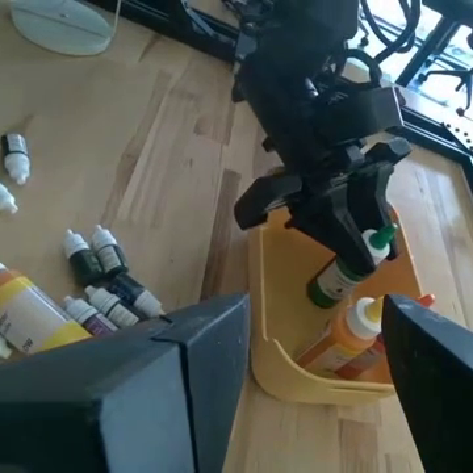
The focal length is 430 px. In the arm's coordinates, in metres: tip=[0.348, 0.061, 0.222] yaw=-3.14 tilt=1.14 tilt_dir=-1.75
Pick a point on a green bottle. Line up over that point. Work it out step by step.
Green bottle: pixel (333, 284)
Spot straight below the gripper: below the image
Gap right in the image ≈ 0.115 m
Gap up in the image ≈ 0.172 m
Image right, in the arm's axes = (cos(yaw), sin(yaw)) = (cos(-3.14), sin(-3.14)) = (-1.000, -0.002)
Image up, in the arm's axes = (-sin(yaw), cos(yaw)) = (0.002, -1.000)
Move = gap right × image right + gap up × image up = 0.115 × (-1.000, -0.002) + 0.172 × (0.002, -1.000) = (-0.115, -0.172) m
New position = tip + move = (0.348, 0.061) + (-0.115, -0.172) = (0.233, -0.111) m
Length of the move = √((-0.115)² + (-0.172)²) = 0.207 m
Lined up already (within 0.02 m)? 0.207 ≥ 0.02, so no
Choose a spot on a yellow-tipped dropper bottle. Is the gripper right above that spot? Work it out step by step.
Yellow-tipped dropper bottle: pixel (17, 309)
Spot straight below the gripper: below the image
Gap right in the image ≈ -0.115 m
Gap up in the image ≈ 0.088 m
Image right, in the arm's axes = (cos(yaw), sin(yaw)) = (cos(-3.14), sin(-3.14)) = (-1.000, -0.002)
Image up, in the arm's axes = (-sin(yaw), cos(yaw)) = (0.002, -1.000)
Move = gap right × image right + gap up × image up = -0.115 × (-1.000, -0.002) + 0.088 × (0.002, -1.000) = (0.115, -0.088) m
New position = tip + move = (0.348, 0.061) + (0.115, -0.088) = (0.463, -0.027) m
Length of the move = √(0.115² + (-0.088)²) = 0.145 m
Lined up (within 0.02 m)? 0.145 ≥ 0.02, so no
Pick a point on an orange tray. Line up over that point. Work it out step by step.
Orange tray: pixel (289, 256)
Spot straight below the gripper: below the image
Gap right in the image ≈ 0.086 m
Gap up in the image ≈ 0.220 m
Image right, in the arm's axes = (cos(yaw), sin(yaw)) = (cos(-3.14), sin(-3.14)) = (-1.000, -0.002)
Image up, in the arm's axes = (-sin(yaw), cos(yaw)) = (0.002, -1.000)
Move = gap right × image right + gap up × image up = 0.086 × (-1.000, -0.002) + 0.220 × (0.002, -1.000) = (-0.086, -0.220) m
New position = tip + move = (0.348, 0.061) + (-0.086, -0.220) = (0.262, -0.159) m
Length of the move = √((-0.086)² + (-0.220)²) = 0.236 m
Lined up already (within 0.02 m)? 0.236 ≥ 0.02, so no
